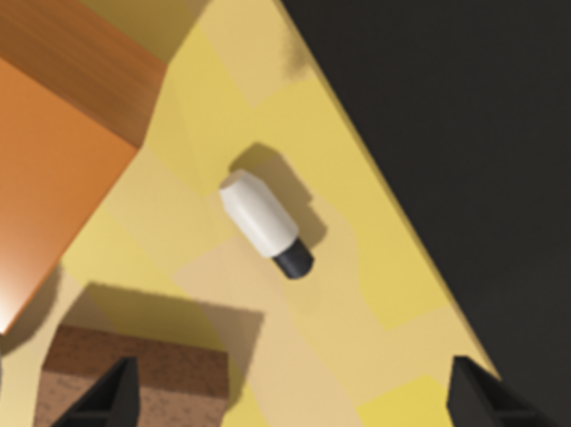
**Depth estimate for the plug at (266, 223), please. Use cm.**
19.7 cm

**So how much further back is the spot at (426, 161) than the box at (168, 396), then, in cm?**
82.1 cm

**How far is the box at (168, 396) away from the spot at (262, 107), in cm?**
9.9 cm

**Tell me the distance between the spot at (234, 378) and the plug at (266, 223). Use cm.**
7.3 cm

**checking depth order, the spot at (234, 378) or the spot at (262, 107) nearer the camera?**
The spot at (262, 107)

**For this image, is the spot at (146, 183) less than 50 cm away from the camera? Yes or no?**
Yes

